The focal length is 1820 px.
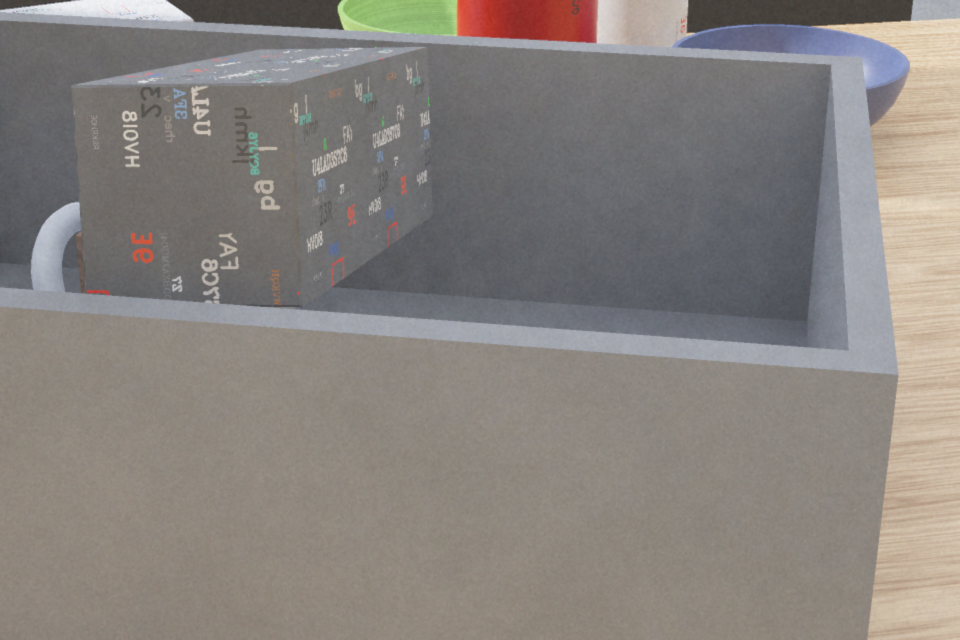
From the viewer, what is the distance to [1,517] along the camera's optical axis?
558mm

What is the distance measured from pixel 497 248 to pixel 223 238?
0.893 feet

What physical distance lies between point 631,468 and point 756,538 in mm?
41

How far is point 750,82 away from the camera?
0.760 metres

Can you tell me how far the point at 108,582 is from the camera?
0.562 metres

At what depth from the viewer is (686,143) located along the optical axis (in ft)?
2.543

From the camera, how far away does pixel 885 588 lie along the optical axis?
0.617 m

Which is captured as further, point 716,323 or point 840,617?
point 716,323

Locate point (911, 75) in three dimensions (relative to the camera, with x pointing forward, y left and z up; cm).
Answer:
(114.7, -27.2, 15.4)

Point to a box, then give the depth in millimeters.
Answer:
(251,173), 545 millimeters

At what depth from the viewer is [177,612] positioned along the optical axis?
0.563 meters

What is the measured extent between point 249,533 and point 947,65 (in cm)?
75.7

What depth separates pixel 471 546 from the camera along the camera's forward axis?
0.536 metres

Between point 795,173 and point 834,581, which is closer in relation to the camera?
point 834,581

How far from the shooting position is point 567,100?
2.544 feet

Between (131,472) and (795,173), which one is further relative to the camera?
(795,173)

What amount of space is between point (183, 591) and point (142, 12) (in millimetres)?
487

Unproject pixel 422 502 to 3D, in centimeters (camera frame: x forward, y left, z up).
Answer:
(53.3, 1.7, -5.3)
